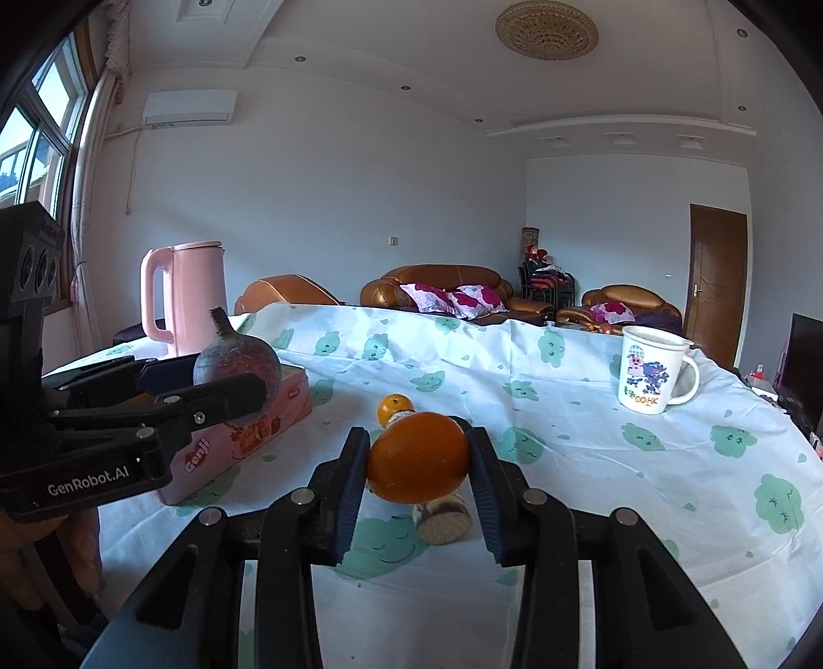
the glossy orange real width:
3.5 cm
closest between the glossy orange and the mug:
the glossy orange
distance between the tablecloth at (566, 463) and the glossy orange at (418, 458):
19.5 cm
